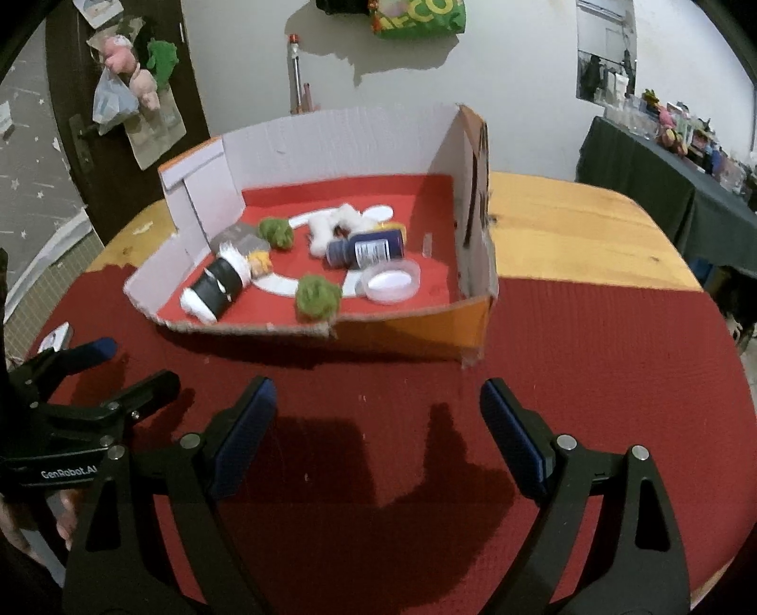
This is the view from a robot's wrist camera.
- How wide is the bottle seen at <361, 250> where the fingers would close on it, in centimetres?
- About 2.7 cm
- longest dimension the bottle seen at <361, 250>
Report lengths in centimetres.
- About 6.2 cm
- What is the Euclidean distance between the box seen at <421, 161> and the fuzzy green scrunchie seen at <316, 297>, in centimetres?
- About 19.2 cm
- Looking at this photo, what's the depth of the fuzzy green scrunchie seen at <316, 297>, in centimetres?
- About 18.2 cm
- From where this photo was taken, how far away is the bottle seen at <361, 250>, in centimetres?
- About 21.8 cm
